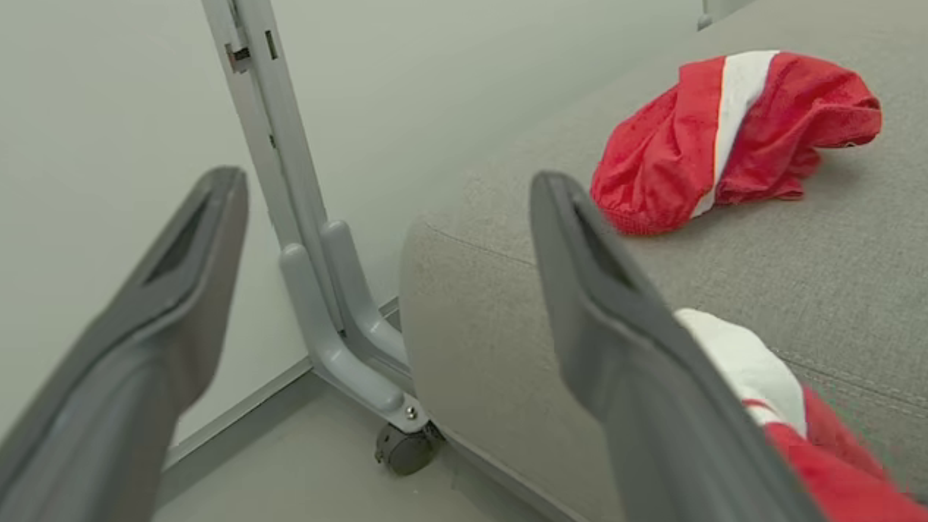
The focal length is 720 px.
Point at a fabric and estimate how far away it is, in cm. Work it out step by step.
Position in the image: (714, 148)
Edges: (711, 58), (749, 202)
Size in the image = sqrt((749 - 711)^2 + (202 - 58)^2) = 149 px
Real size: about 11.1 cm
Depth = focal length * real size / size in the image = 720 * 11.1 / 149 = 53.6 cm
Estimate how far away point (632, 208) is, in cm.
52.8
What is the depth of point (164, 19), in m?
0.77
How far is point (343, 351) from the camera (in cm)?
92.9
